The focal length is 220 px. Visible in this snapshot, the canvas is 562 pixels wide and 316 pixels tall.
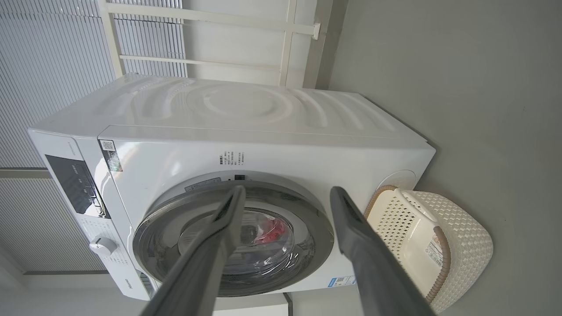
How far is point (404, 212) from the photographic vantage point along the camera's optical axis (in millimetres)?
545

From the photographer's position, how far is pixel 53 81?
0.988 metres

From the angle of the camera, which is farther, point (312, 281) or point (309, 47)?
point (309, 47)

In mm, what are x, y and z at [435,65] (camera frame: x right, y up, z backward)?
(371, 221, -499)

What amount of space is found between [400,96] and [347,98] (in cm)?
15.3

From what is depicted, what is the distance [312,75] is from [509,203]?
0.920 m

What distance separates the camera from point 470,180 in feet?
1.380

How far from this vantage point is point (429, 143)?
519mm

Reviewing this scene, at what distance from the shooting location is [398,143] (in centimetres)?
47.3

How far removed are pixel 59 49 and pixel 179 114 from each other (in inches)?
38.74

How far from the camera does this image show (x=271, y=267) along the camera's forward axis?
638 mm

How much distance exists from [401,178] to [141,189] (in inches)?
22.46

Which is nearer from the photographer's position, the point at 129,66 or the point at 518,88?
the point at 518,88

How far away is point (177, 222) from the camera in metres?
0.440

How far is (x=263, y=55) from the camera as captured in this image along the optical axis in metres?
1.117

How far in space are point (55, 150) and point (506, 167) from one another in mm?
792

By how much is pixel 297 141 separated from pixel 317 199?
0.143 m

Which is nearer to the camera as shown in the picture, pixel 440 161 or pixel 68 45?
pixel 440 161

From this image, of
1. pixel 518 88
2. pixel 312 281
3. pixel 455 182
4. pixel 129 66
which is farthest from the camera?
pixel 129 66

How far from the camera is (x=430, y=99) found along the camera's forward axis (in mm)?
517

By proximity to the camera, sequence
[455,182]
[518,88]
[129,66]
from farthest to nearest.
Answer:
[129,66] > [455,182] > [518,88]

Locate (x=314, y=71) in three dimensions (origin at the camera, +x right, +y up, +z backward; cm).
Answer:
(17.5, 43.6, -107.6)

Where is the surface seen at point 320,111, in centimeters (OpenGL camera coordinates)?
(11.1, 12.7, -58.2)
